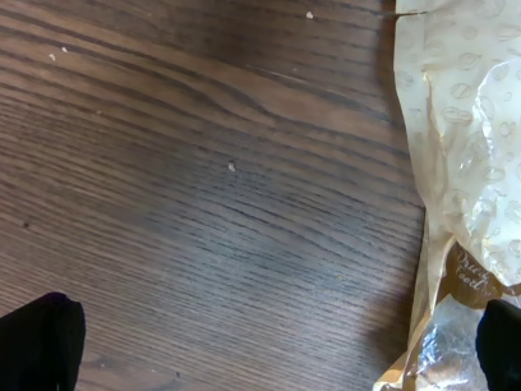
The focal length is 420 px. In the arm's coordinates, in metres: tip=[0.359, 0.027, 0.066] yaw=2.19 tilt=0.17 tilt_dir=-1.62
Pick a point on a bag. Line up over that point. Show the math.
Bag: pixel (505, 133)
Where the gripper would land: (299, 195)
Offset right in the image ≈ 0.061 m
Offset up in the image ≈ 0.034 m
Image right, in the arm's axes = (cos(yaw), sin(yaw)) = (cos(2.19), sin(2.19)) = (-0.580, 0.814)
Image up, in the arm's axes = (-sin(yaw), cos(yaw)) = (-0.814, -0.580)
Move = offset right × image right + offset up × image up = 0.061 × (-0.580, 0.814) + 0.034 × (-0.814, -0.580) = (-0.063, 0.030) m
Goal = tip + move = (0.359, 0.027) + (-0.063, 0.030) = (0.296, 0.057) m
Length of the move = √((-0.063)² + 0.030²) = 0.070 m
Already lined up (within 0.02 m)? 0.070 ≥ 0.02, so no
